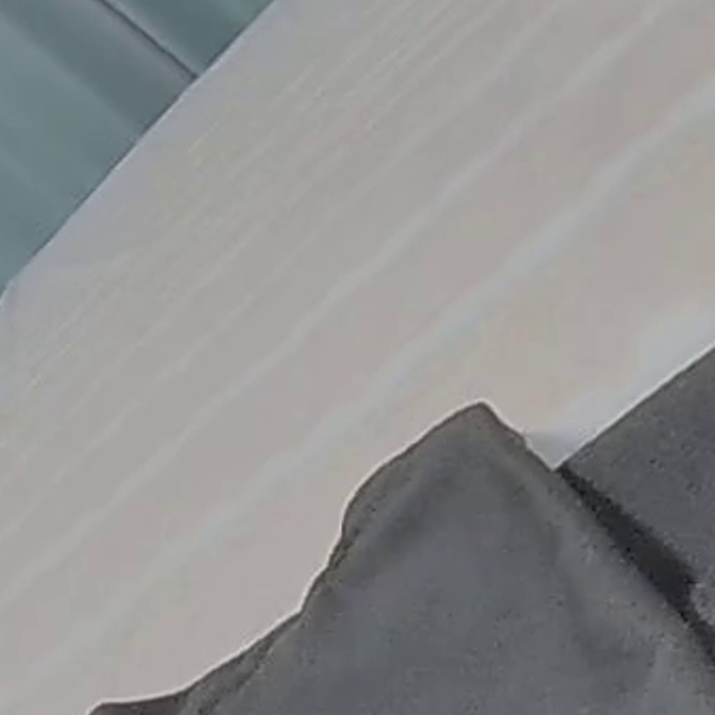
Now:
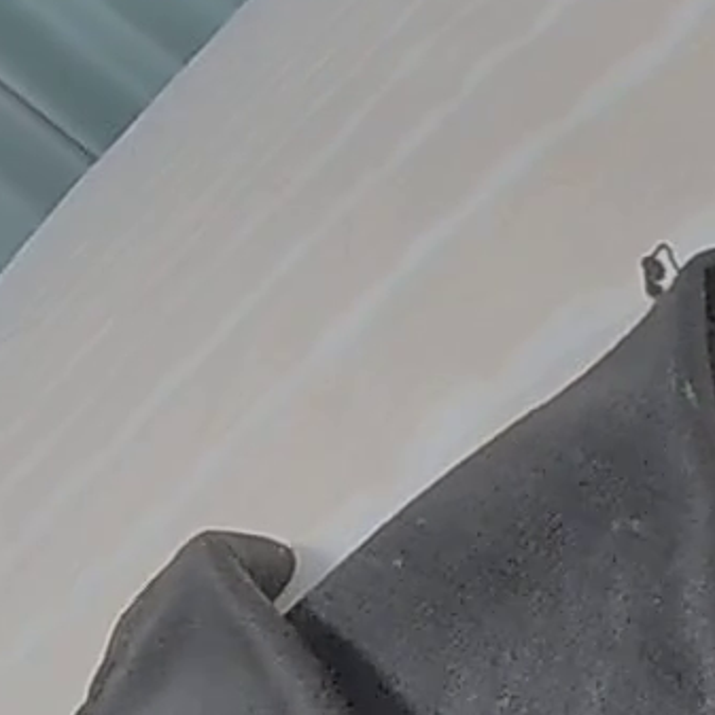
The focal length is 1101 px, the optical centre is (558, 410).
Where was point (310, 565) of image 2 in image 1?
[554, 443]
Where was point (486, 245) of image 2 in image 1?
[690, 165]
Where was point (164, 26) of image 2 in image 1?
out of view
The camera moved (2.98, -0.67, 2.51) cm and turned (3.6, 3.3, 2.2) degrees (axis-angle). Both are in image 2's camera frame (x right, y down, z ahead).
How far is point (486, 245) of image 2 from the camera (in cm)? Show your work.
In image 1: (690, 165)
Lens distortion: small
Corrected for the turn = (690, 165) rotated by (-3.6, -3.3, -2.2) degrees = (617, 234)
Disparity in x = 617 - 486 = 131 px
Pixels from centre = 617 - 558 = 59 px
Depth = (focal length * move right - pixels from centre * move ahead) / disparity = (1101 * 2.98 - 59 * 2.51) / 131 = (3280.98 - 148.09) / 131 = 3132.89 / 131 = 23.9 cm
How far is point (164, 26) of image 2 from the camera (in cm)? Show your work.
In image 1: out of view, so can't triangulate
Depth: about 155.6 cm
